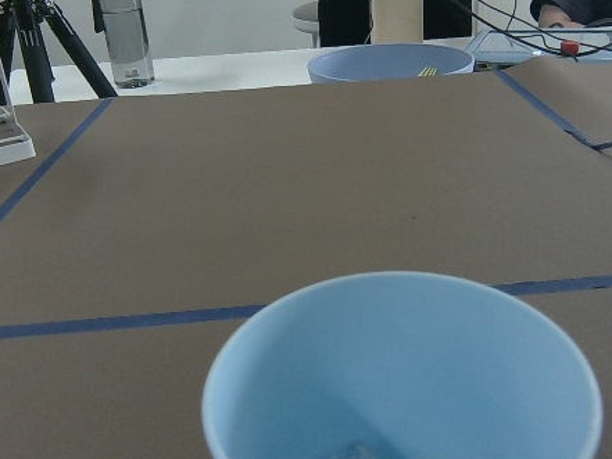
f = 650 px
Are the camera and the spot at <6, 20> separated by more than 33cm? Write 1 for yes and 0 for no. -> 1
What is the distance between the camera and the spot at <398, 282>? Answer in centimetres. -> 18.1cm
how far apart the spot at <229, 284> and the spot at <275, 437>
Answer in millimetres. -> 152mm
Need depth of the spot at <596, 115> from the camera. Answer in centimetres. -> 51.1cm
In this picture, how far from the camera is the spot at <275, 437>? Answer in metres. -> 0.183m
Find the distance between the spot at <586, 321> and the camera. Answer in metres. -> 0.278m
